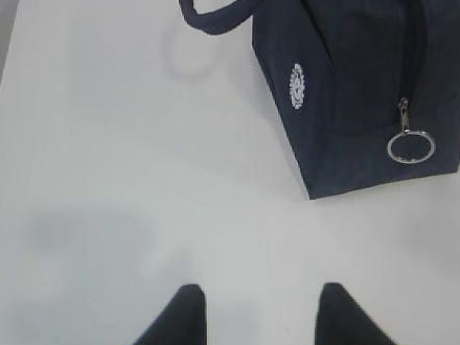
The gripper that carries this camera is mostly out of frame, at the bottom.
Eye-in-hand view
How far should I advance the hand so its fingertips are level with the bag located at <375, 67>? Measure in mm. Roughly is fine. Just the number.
222

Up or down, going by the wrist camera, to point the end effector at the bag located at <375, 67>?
up

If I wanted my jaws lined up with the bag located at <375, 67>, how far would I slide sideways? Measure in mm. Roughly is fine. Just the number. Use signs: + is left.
-73

